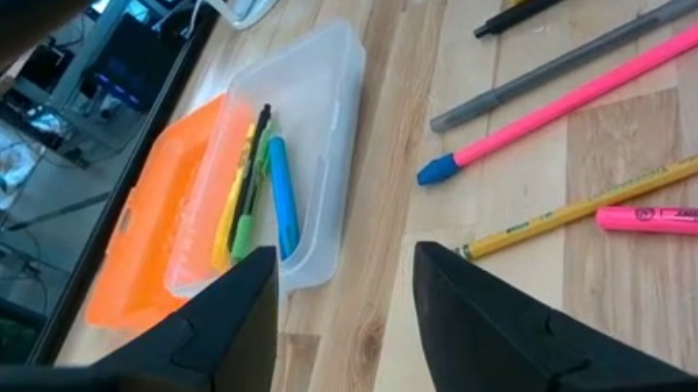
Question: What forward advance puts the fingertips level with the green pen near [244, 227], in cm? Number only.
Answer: 25.4

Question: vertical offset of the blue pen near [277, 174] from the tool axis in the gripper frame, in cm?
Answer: down by 7.4

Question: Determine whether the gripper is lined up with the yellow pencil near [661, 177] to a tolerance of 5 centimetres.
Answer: no

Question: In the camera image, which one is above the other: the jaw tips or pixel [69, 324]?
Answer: the jaw tips

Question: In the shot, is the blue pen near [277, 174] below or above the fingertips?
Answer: above

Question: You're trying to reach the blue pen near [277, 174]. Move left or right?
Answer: left

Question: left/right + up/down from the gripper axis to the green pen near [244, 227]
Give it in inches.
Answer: left by 2.1, then down by 4.3

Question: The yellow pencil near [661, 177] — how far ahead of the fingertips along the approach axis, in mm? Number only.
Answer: 102

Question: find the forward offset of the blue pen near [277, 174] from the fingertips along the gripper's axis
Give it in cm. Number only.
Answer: 26.8

